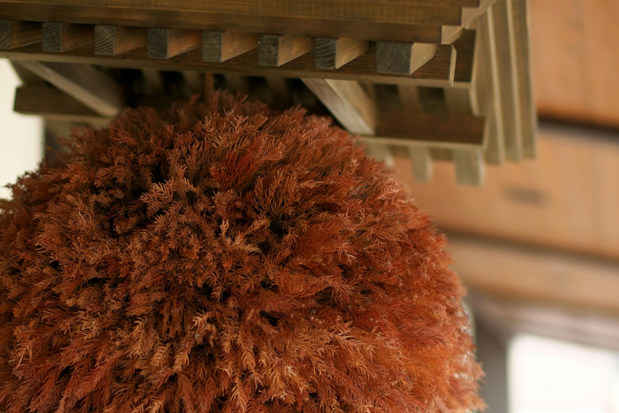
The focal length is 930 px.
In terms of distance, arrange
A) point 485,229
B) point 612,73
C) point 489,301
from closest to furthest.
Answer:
point 612,73
point 485,229
point 489,301

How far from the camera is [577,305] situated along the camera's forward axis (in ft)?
20.0

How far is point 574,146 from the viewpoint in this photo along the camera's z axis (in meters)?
3.09

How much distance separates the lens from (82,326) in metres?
0.93

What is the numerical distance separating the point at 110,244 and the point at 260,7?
286 millimetres

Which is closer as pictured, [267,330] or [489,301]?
[267,330]

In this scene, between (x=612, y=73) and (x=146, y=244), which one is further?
(x=612, y=73)

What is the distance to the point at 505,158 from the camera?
70.8 inches

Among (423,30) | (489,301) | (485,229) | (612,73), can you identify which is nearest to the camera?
(423,30)

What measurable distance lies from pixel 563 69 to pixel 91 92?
160cm

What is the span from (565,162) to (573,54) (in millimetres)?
888

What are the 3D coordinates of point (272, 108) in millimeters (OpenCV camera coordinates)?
(-53, -136, 1319)

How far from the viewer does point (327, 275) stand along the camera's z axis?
972 mm

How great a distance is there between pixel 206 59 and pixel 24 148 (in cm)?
101

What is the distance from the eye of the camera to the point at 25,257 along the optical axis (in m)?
0.99

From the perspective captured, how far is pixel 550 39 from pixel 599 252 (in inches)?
90.0

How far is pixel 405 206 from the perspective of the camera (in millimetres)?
1101

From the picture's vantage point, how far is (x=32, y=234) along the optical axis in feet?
3.35

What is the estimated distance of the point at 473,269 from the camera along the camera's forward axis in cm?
567

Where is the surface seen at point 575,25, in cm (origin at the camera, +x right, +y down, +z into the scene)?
(64, -44, 227)

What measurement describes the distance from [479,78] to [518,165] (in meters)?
1.98

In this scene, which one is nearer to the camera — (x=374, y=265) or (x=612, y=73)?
(x=374, y=265)

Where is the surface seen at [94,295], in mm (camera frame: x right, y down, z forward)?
(-221, 92, 954)
